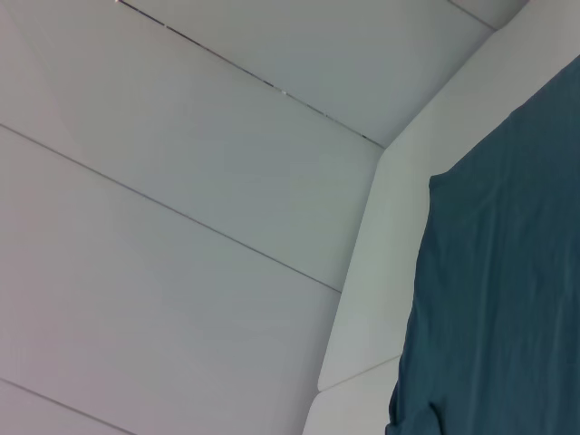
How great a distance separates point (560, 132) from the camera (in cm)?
61.4

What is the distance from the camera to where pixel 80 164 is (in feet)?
3.242

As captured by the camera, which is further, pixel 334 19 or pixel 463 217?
pixel 334 19

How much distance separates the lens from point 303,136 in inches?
46.18

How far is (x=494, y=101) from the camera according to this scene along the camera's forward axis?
2.715 ft

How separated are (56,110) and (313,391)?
693mm

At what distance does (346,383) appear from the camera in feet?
2.809

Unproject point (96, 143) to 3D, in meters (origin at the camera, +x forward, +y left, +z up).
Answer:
(1.008, 0.362, 0.140)

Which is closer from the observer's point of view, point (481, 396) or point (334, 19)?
point (481, 396)

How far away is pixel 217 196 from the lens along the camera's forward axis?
1.060 meters

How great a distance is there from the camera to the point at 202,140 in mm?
1082

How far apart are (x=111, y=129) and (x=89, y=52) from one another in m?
0.160

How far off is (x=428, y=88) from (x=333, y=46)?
0.204 m

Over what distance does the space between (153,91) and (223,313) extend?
451 millimetres

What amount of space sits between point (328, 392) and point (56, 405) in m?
0.427

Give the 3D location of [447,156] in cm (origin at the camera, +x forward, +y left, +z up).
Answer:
(89.7, -24.7, 10.4)

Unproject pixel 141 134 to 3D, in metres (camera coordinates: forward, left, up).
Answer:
(1.042, 0.290, 0.162)

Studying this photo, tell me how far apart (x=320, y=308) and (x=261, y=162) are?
0.317 metres

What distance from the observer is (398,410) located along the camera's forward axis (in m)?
0.656

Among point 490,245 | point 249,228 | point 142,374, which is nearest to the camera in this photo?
point 490,245

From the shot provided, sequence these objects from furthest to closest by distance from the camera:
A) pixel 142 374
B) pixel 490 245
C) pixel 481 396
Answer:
pixel 142 374 → pixel 490 245 → pixel 481 396

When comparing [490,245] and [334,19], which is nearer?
[490,245]

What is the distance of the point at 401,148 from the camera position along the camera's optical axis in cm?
113.9
